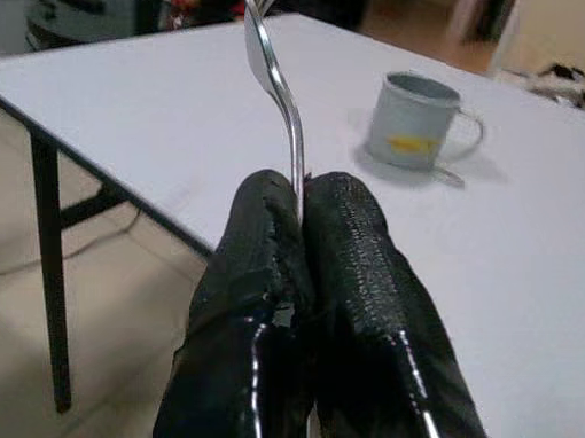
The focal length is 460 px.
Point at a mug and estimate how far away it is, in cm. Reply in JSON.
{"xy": [416, 110], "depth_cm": 41.6}
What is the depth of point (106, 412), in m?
0.815
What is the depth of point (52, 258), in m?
0.660
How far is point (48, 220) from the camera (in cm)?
61.3
